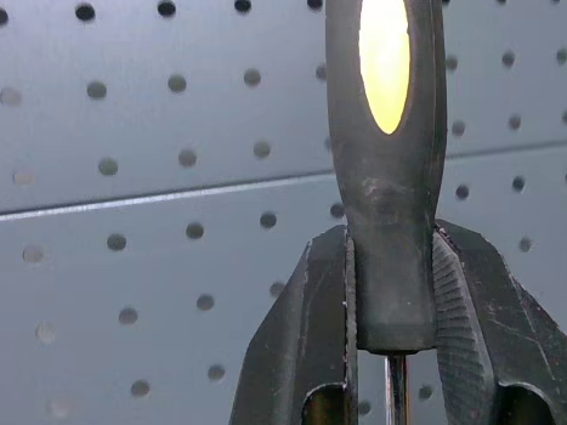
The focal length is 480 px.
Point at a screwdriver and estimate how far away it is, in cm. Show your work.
Pixel: (385, 85)
Edges: (341, 199), (437, 196)
Apparent size = √((437 - 341)² + (199 - 196)²) = 96 px
True size ≈ 1.9 cm
Depth = focal length · true size / apparent size = 480 · 1.9 / 96 = 9.5 cm
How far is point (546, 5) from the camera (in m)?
0.197
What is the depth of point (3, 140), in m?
0.156
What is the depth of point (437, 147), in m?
0.093
